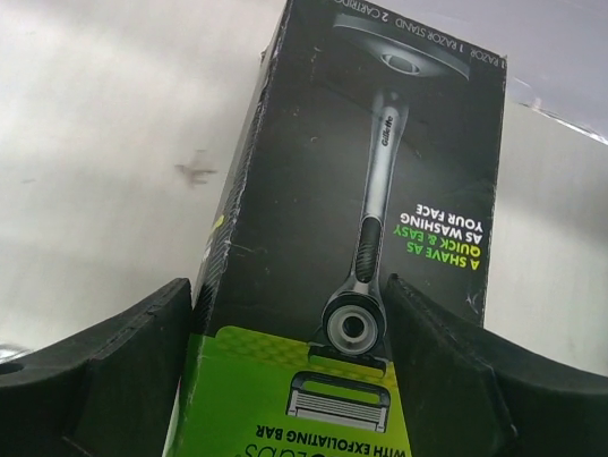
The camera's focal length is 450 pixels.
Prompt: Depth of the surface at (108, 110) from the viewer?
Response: 191 millimetres

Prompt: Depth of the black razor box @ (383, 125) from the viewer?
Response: 159 millimetres

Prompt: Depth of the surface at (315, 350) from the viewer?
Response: 133 millimetres

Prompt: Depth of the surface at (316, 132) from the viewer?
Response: 150 millimetres

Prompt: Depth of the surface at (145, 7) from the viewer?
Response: 208 millimetres

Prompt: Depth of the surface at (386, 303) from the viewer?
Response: 143 millimetres

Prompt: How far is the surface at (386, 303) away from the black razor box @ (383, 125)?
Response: 63 millimetres

